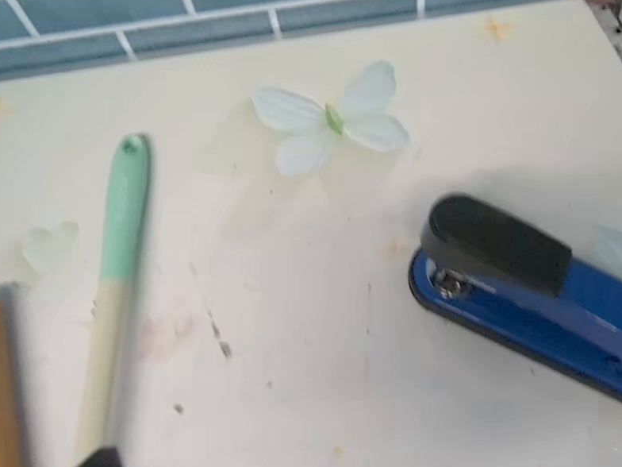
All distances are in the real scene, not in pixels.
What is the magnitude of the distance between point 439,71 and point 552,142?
97 mm

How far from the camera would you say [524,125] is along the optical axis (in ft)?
1.118

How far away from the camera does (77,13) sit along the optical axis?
43.7 cm

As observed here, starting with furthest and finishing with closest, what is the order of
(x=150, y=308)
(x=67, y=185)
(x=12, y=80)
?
1. (x=12, y=80)
2. (x=67, y=185)
3. (x=150, y=308)

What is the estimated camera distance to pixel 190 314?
314mm

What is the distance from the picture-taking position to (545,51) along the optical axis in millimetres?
370

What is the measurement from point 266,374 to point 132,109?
22.6cm

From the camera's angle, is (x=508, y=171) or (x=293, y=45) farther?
(x=293, y=45)

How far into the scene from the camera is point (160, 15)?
17.04 inches

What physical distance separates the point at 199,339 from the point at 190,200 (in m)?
0.090

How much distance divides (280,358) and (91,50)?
320mm

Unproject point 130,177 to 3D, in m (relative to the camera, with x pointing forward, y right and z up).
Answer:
(0.367, -0.116, 0.036)

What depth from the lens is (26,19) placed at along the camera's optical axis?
447mm

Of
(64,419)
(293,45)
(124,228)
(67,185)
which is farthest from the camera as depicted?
(293,45)

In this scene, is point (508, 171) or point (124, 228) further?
point (124, 228)

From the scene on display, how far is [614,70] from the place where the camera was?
350 millimetres

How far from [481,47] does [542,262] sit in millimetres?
209

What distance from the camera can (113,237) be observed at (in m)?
0.344

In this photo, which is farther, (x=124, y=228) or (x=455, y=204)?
(x=124, y=228)

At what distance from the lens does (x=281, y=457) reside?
10.53 inches

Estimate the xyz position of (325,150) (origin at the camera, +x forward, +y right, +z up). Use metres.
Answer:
(0.359, 0.012, 0.053)

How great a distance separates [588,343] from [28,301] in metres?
0.306

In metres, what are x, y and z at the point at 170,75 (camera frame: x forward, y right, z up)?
(0.425, -0.108, 0.117)
